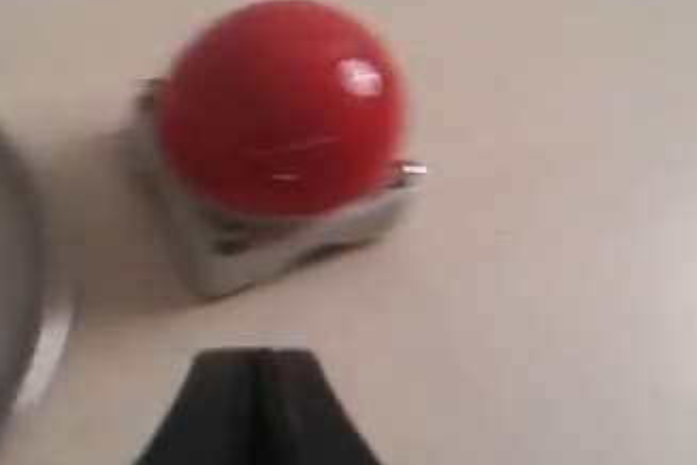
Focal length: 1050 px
> How far left or right should I steer the arm to line up with the red button?
right 8 millimeters
> If the gripper moves 170 millimeters in the direction it points, is it still short of the red button, or not?
A. Yes B. No
A
